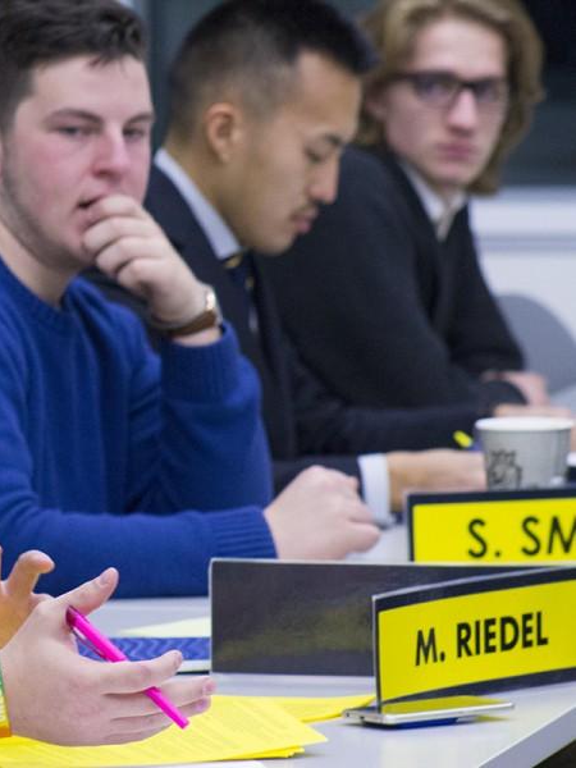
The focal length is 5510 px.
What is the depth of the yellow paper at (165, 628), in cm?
417.8
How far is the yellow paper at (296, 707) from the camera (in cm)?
395.4
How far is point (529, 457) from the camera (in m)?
4.57
